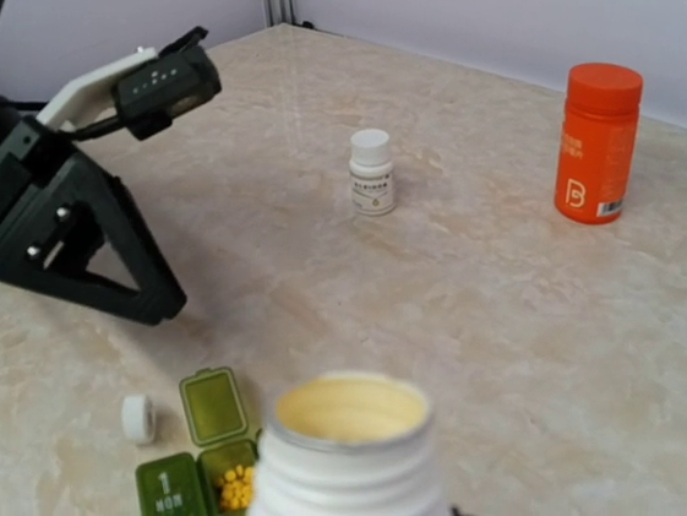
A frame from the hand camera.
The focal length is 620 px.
Operator: Reading the picture upward from its lower edge, which comes last, the white pill bottle located at <347, 445> or the orange bottle located at <605, 92>?
Robot: the orange bottle
Operator: Suppose the lens is sharp at the distance of the small white bottle located at <371, 163>. Is the white pill bottle located at <347, 445> blurry from being in front of the focus or behind the focus?
Robot: in front of the focus
Operator: In a depth map from this camera where larger values mean farther, would the small white bottle located at <371, 163> have a smaller value than the white pill bottle located at <347, 445>?
Robot: no
Operator: If the orange bottle located at <605, 92> and the small white bottle located at <371, 163> swapped places, on which side of the orange bottle located at <605, 92> would the small white bottle located at <371, 163> then be in the image, left or right?
Robot: right
Operator: If your gaze crosses the photo side to side and lands on the orange bottle located at <605, 92> later than the small white bottle located at <371, 163>, which edge is it heading toward, right or left?
Robot: right
